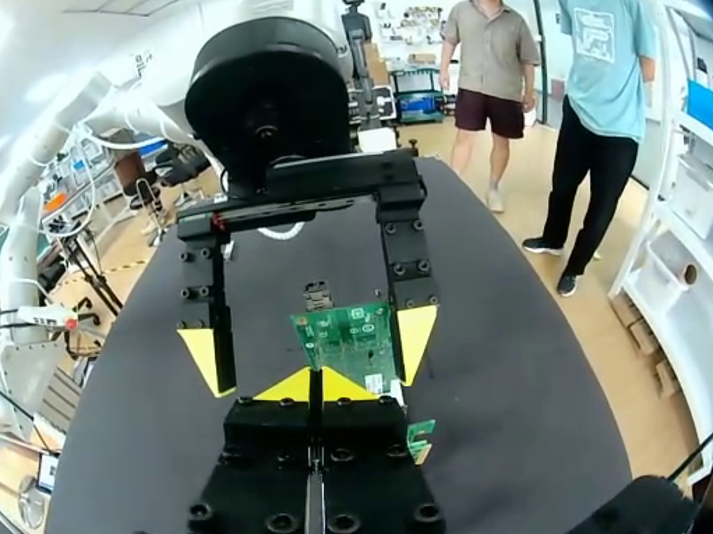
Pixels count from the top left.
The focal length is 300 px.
> What's the camera's distance to the card seen at (353, 338)?
Options: 18.1 centimetres | 26.4 centimetres | 38.5 centimetres
18.1 centimetres
> If you stretched a string from the point at (258, 202) straight to the card seen at (353, 338), how long would it be?
Options: 16.4 centimetres | 9.9 centimetres
9.9 centimetres
> Checking: how far is the point at (406, 63) from my camera right now?
Options: 147.8 centimetres | 324.2 centimetres | 67.4 centimetres
324.2 centimetres
> is the point at (360, 162) nearer to camera compared to the point at (482, 99)
Options: No | Yes
Yes
> In this picture, how far from the camera is the point at (565, 188)?
Options: 112.7 centimetres | 53.5 centimetres | 36.9 centimetres | 77.7 centimetres
112.7 centimetres
> Please report how much more distance separates the camera from the point at (430, 112) than from the point at (533, 430).
Options: 630.2 centimetres | 316.7 centimetres
316.7 centimetres
> Please tell me the depth of the point at (258, 202) as seen from the camera.
Options: 6.7 centimetres | 14.4 centimetres
14.4 centimetres
